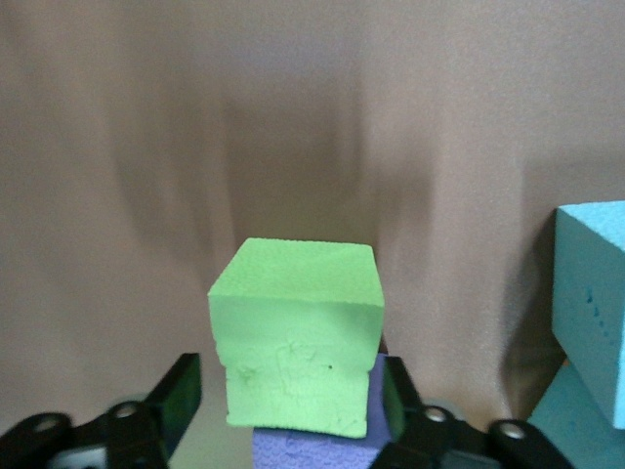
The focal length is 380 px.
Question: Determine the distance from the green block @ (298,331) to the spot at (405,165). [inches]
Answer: That's roughly 3.4 inches.

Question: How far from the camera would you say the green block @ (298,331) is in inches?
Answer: Close to 5.2 inches.

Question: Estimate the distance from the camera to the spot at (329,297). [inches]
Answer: Depth: 5.1 inches.

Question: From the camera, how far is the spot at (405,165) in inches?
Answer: 6.5 inches.

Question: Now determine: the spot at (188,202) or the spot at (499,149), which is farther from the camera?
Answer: The spot at (188,202) sits farther back.

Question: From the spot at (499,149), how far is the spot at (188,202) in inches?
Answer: Straight line: 5.8 inches.

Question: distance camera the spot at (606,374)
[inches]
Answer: The depth is 4.9 inches.

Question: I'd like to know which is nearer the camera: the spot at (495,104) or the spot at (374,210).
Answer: The spot at (495,104).

